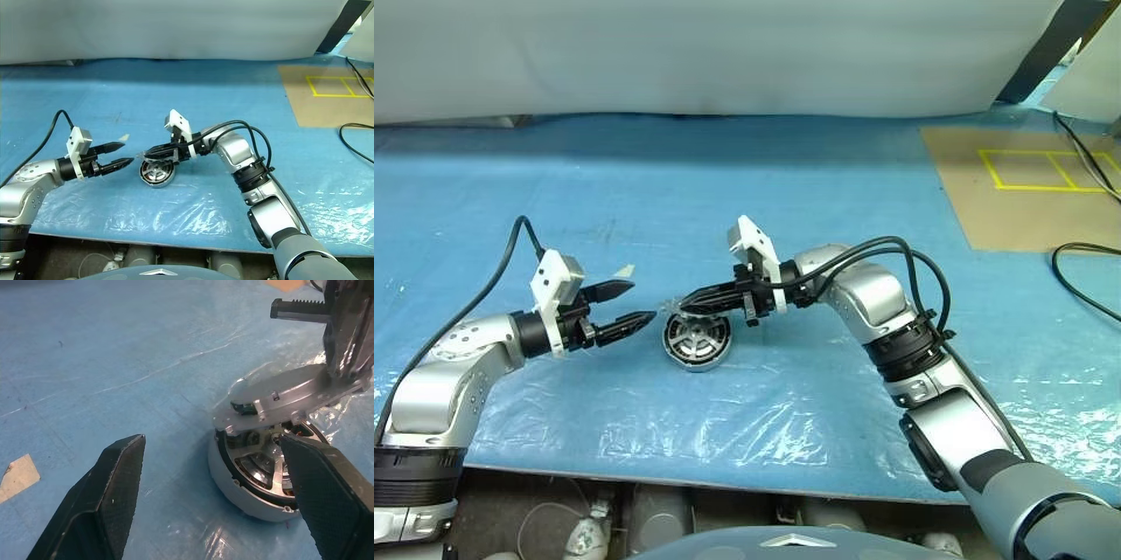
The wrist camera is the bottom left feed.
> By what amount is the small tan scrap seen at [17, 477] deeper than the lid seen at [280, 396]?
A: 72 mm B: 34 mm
B
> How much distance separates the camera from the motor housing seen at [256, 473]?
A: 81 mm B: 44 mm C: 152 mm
C
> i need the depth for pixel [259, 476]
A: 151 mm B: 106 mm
A
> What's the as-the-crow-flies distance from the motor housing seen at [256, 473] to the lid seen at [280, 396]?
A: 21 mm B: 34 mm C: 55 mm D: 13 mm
C
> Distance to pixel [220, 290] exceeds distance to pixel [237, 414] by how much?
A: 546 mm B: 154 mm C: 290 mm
C
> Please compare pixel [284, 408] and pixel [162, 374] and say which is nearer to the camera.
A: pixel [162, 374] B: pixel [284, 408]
B
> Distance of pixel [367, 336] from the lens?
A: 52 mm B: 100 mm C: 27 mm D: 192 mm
B
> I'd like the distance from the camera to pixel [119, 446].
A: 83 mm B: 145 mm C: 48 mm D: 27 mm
A
